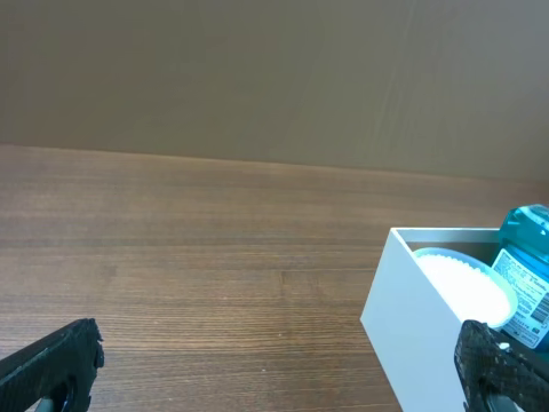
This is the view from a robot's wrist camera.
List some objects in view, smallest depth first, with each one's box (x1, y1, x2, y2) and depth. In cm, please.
1. white box: [360, 228, 498, 412], 25.5 cm
2. white round container: [414, 247, 518, 331], 25.9 cm

